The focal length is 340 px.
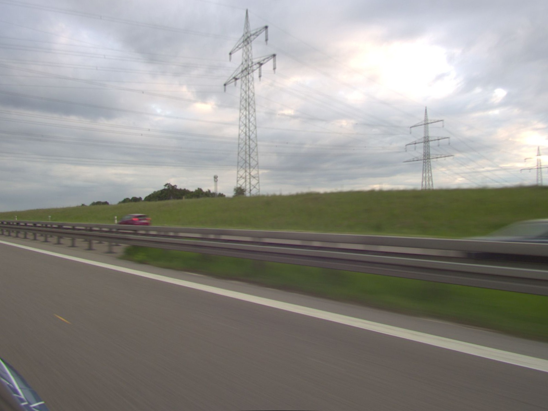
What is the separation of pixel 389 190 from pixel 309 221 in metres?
10.6

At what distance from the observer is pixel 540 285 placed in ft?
13.9

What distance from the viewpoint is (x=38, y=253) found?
41.7 feet

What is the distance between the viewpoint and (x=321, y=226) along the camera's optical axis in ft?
92.2

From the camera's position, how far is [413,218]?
2515cm

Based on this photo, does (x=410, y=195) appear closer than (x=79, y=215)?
Yes

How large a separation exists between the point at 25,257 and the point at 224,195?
1748 inches

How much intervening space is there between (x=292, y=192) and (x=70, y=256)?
35.0 meters

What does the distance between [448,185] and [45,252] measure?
31.5m

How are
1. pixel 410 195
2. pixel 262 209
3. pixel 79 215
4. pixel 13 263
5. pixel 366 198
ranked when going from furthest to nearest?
pixel 79 215, pixel 262 209, pixel 366 198, pixel 410 195, pixel 13 263

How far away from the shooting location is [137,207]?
61702 mm

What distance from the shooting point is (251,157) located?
248 feet

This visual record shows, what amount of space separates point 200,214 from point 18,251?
30229 millimetres

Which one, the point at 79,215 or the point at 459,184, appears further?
the point at 79,215

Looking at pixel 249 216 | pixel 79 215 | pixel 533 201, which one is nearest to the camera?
pixel 533 201

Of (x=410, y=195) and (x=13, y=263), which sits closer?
(x=13, y=263)

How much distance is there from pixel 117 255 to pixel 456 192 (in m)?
27.2

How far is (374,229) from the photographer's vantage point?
980 inches

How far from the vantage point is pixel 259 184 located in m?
76.4

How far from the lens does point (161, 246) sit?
10246 millimetres

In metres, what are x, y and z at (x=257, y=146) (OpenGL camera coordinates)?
(-3.77, 12.89, -76.66)

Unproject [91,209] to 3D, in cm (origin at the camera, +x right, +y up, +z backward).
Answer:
(-3881, -79, -7370)

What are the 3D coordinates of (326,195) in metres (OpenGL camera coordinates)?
(6.05, 1.14, -39.41)
